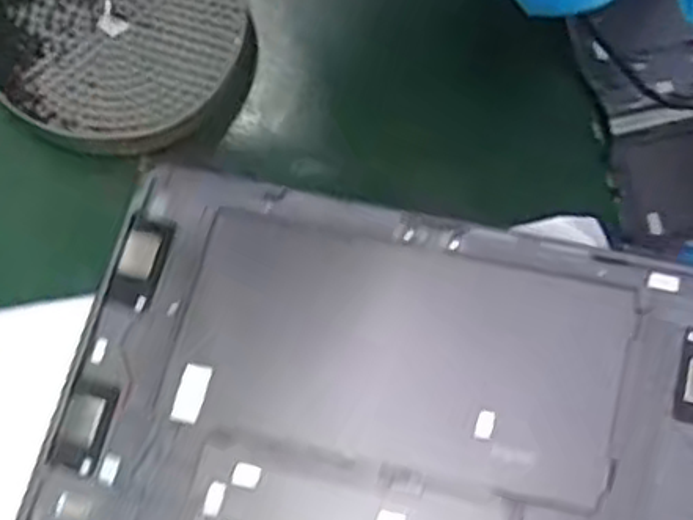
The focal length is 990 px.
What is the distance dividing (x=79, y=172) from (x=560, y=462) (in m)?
0.24

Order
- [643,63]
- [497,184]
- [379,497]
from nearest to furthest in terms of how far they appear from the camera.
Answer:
[379,497] < [497,184] < [643,63]

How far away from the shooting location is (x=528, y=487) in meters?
0.37

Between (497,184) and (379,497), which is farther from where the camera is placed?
(497,184)

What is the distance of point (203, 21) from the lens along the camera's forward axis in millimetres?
449

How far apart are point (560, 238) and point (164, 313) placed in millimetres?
164

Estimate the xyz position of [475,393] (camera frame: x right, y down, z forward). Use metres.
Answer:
(0.051, 0.052, 0.381)

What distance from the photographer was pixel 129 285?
0.42 m

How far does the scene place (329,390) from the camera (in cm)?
38.9

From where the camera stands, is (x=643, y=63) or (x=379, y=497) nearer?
(x=379, y=497)

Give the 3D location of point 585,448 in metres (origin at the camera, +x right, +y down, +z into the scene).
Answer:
(0.092, 0.073, 0.371)

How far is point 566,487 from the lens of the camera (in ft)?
1.20

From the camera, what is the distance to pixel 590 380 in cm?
38.0

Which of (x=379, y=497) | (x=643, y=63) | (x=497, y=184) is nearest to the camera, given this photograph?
(x=379, y=497)

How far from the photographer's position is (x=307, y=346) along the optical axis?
1.300 ft

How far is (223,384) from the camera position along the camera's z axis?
0.40 meters

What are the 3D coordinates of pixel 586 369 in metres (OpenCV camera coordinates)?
(0.095, 0.044, 0.382)

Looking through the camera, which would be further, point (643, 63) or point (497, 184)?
point (643, 63)

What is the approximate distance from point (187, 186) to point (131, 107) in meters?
0.04

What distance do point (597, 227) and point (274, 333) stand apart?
0.463 feet

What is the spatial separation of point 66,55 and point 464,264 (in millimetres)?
195

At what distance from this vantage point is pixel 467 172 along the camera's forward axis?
48.0cm

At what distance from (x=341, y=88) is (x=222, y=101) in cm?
5.8
